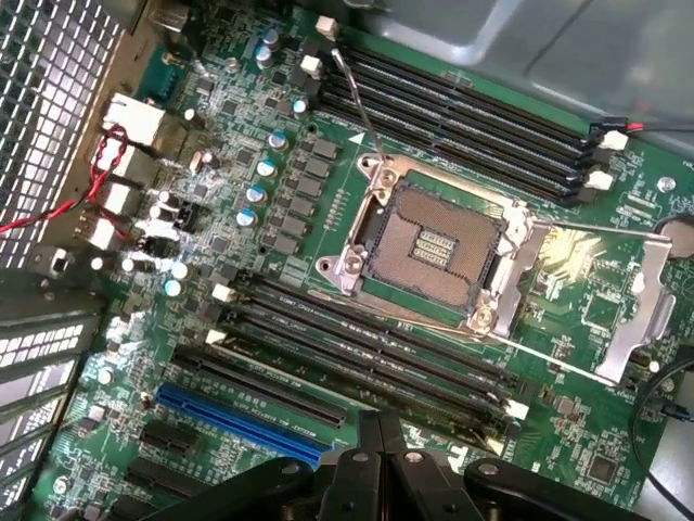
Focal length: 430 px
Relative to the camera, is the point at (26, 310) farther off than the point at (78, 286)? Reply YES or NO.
NO
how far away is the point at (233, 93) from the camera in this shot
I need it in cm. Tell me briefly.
Roughly 21.8cm.
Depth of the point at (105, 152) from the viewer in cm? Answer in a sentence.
Its depth is about 18.9cm.
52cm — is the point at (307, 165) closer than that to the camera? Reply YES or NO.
YES
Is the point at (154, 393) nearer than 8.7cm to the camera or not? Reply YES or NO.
NO
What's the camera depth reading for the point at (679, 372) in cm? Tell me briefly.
Somewhere near 21.3cm.
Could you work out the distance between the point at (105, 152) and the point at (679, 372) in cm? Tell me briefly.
29.6cm
